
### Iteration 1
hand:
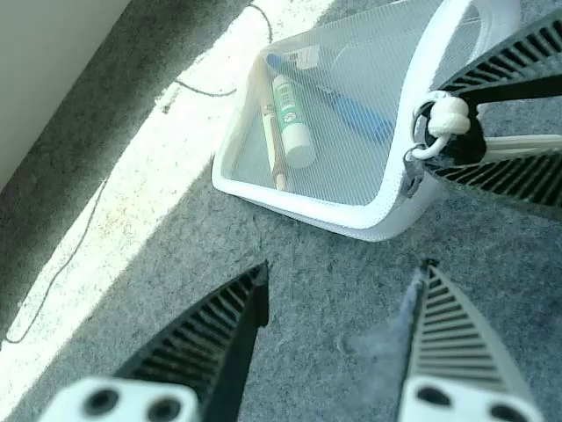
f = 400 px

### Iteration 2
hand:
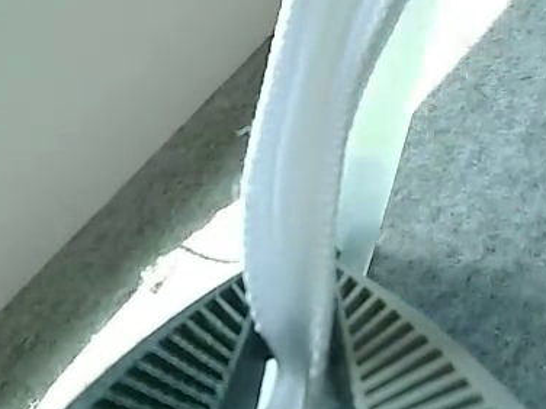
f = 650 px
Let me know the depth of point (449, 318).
26.8 cm
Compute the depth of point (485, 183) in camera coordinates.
30.4 cm
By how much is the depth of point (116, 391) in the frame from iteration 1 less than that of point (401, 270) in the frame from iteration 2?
22.1 cm
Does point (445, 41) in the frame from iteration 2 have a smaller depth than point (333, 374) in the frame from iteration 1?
No
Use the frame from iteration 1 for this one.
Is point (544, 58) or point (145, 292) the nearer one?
Point (544, 58)
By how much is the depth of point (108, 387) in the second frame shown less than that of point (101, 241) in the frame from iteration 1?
28.8 cm
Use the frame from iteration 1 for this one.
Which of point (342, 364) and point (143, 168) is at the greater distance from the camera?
Point (143, 168)
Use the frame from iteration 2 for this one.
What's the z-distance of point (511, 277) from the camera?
26.4 cm
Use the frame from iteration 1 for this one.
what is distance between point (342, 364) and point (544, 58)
22.3 cm
